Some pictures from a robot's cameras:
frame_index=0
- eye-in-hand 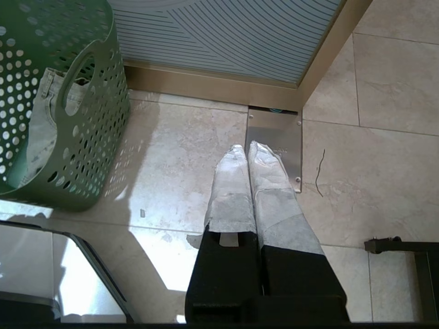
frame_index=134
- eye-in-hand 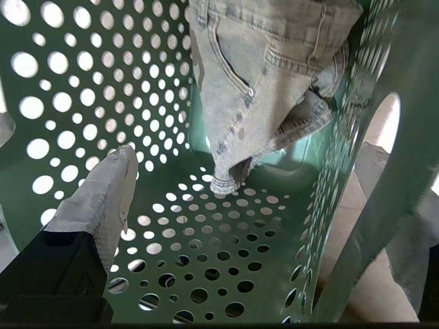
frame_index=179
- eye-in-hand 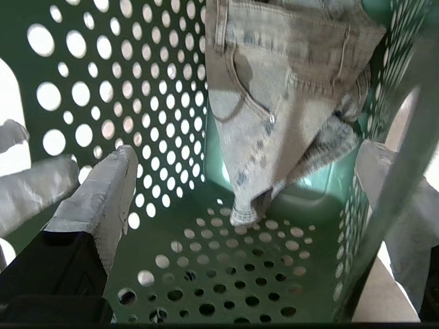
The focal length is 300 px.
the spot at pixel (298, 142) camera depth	12 inches
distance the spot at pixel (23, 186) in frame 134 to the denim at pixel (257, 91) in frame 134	10 inches
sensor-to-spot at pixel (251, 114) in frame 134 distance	14 inches
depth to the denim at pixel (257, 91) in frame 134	14 inches
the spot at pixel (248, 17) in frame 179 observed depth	11 inches
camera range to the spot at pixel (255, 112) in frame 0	32 inches
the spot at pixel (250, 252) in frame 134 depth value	14 inches
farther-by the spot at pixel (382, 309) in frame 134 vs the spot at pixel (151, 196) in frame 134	3 inches
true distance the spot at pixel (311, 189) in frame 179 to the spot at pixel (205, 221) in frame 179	6 inches
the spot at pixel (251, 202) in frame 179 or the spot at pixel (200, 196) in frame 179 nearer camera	The spot at pixel (251, 202) in frame 179
